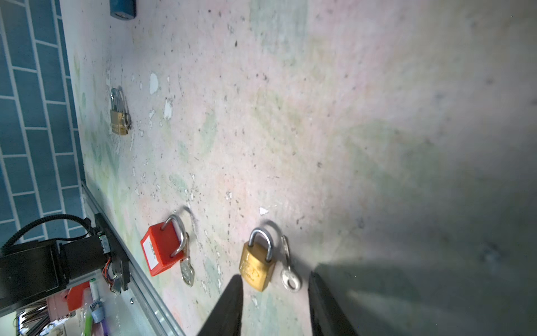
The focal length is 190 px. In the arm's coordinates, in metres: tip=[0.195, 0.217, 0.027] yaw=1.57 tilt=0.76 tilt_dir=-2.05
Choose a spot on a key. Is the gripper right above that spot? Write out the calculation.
Key: pixel (291, 278)
Going straight down, the gripper lands at: (288, 269)
Offset right in the image ~ 0.002 m
Offset up in the image ~ -0.004 m
Image right, in the arm's axes = (cos(yaw), sin(yaw)) = (cos(1.57), sin(1.57)) = (0.001, 1.000)
Image up, in the arm's axes = (-sin(yaw), cos(yaw)) = (-1.000, 0.001)
Move = offset right * image right + offset up * image up = 0.002 * (0.001, 1.000) + (-0.004) * (-1.000, 0.001) = (0.004, 0.002) m
Goal = tip + move = (0.195, 0.217) + (0.004, 0.002) = (0.199, 0.219) m
Distance to move = sqrt(0.004**2 + 0.002**2) = 0.004 m
Lined up (within 0.02 m)? 0.004 < 0.02, so yes
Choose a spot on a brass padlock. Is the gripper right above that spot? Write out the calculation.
Brass padlock: pixel (257, 266)
Going straight down, the gripper lands at: (288, 269)
Offset right in the image ~ -0.015 m
Offset up in the image ~ 0.000 m
Image right, in the arm's axes = (cos(yaw), sin(yaw)) = (cos(1.57), sin(1.57)) = (0.001, 1.000)
Image up, in the arm's axes = (-sin(yaw), cos(yaw)) = (-1.000, 0.001)
Move = offset right * image right + offset up * image up = -0.015 * (0.001, 1.000) + 0.000 * (-1.000, 0.001) = (0.000, -0.015) m
Goal = tip + move = (0.195, 0.217) + (0.000, -0.015) = (0.195, 0.202) m
Distance to move = sqrt(0.000**2 + (-0.015)**2) = 0.015 m
Lined up (within 0.02 m)? 0.015 < 0.02, so yes
